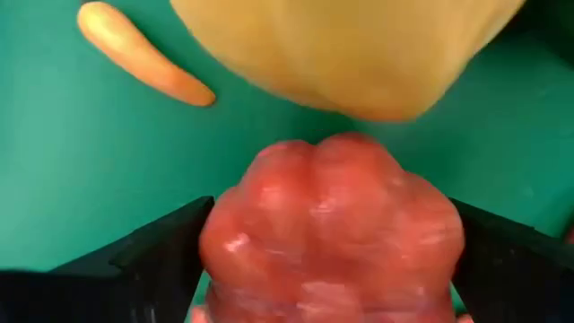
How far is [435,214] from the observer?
7.4 cm

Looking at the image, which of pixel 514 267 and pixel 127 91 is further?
pixel 127 91

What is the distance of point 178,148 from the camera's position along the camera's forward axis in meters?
0.130

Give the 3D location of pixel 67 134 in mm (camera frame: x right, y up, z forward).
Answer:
(-101, 12, 134)

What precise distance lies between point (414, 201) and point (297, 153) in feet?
0.110

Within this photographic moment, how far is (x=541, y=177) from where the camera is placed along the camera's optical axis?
11.7cm

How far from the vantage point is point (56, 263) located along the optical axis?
0.153 m

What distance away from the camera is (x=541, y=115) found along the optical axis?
112mm

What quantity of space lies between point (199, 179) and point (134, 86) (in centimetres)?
4.9

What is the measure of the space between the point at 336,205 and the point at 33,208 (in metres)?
0.161

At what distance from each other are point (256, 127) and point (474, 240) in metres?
0.086

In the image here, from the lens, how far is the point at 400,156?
0.398ft

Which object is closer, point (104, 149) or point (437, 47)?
point (437, 47)

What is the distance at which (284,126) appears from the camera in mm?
123

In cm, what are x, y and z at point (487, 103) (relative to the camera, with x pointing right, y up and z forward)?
(7.9, 2.2, 11.3)

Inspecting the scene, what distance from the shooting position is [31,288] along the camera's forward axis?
40 mm

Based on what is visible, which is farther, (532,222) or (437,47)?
(532,222)
